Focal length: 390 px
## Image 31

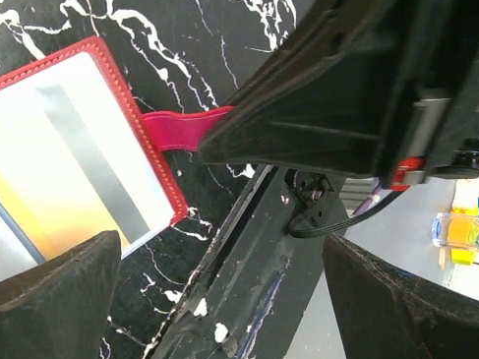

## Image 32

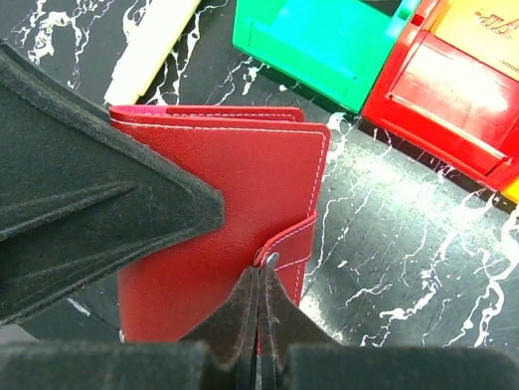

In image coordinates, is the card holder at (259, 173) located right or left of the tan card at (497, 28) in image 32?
left
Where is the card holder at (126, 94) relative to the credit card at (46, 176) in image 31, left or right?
right
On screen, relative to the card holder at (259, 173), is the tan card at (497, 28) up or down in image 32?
up
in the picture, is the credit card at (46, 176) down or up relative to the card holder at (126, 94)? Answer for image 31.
down
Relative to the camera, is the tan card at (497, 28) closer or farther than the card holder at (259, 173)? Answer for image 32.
farther
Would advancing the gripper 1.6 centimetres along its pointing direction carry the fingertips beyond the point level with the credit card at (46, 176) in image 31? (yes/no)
no
